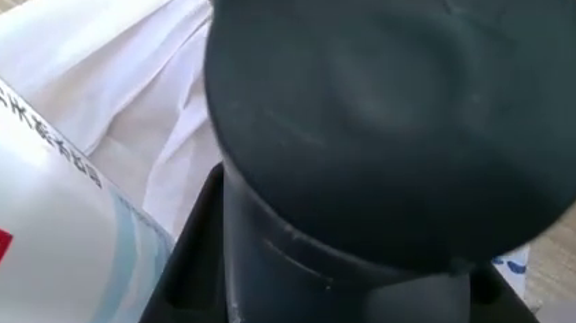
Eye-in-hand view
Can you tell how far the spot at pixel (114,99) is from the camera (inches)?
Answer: about 8.3 in
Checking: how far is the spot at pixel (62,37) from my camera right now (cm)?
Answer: about 20.6 cm
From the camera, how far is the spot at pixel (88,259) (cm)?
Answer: about 7.8 cm
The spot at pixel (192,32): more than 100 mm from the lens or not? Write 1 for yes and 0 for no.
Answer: 1
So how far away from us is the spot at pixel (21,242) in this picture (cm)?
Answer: about 6.0 cm
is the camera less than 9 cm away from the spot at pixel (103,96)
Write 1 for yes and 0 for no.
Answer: 0
